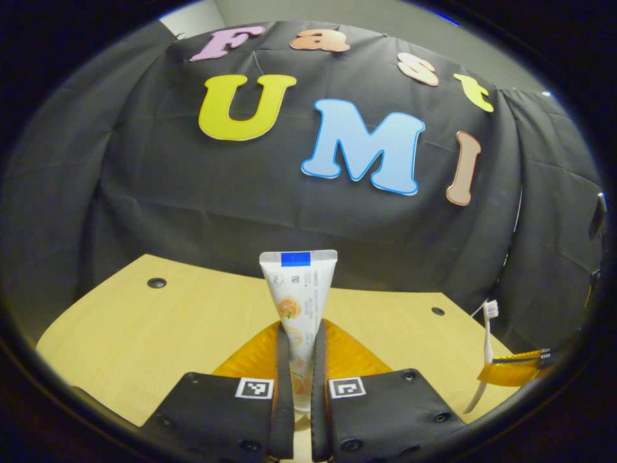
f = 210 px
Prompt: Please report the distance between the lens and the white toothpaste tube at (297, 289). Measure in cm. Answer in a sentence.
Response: It's about 10.7 cm away.

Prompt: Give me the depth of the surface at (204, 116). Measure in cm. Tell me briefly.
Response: Around 53.4 cm.

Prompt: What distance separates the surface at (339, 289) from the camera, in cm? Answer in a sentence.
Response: The camera is 69.6 cm from the surface at (339, 289).

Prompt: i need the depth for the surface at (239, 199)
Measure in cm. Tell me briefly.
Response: About 62.8 cm from the camera.

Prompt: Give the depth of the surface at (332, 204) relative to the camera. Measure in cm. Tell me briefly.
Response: 65.2 cm from the camera.

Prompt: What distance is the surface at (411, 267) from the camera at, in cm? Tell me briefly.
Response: Close to 72.0 cm.

